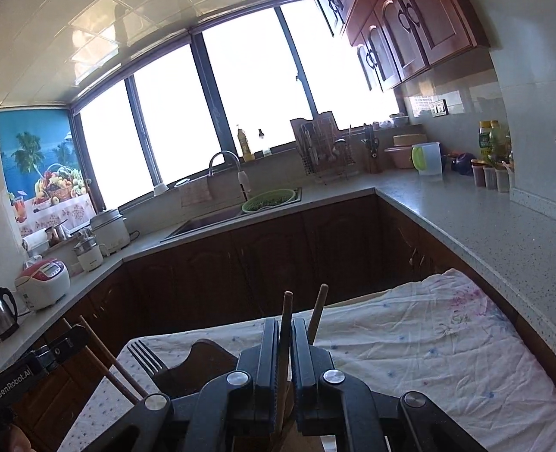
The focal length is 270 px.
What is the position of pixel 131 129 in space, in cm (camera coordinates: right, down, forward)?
(-120.8, -83.7, 187.8)

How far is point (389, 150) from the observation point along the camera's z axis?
4.671 feet

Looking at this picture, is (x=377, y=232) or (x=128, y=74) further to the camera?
(x=128, y=74)

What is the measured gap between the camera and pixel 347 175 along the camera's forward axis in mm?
1516

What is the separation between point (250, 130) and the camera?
5.805ft

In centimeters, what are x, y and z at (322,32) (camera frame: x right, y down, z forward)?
(31.5, -145.2, 156.7)

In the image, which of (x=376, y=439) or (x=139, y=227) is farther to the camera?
(x=139, y=227)

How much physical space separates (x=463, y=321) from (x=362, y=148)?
1.317m

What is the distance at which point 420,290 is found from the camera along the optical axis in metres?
0.427

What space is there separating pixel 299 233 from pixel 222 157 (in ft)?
2.990

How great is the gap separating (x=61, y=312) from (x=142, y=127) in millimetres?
1567

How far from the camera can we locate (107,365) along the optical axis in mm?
988

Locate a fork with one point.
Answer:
(146,360)

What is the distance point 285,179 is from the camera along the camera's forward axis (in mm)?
1693

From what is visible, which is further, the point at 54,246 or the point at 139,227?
the point at 139,227

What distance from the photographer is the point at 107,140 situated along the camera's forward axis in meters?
1.911

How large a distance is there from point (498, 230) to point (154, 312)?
1.695 m

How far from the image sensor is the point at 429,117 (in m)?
1.357

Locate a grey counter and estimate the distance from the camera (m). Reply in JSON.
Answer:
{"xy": [491, 229], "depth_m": 0.454}
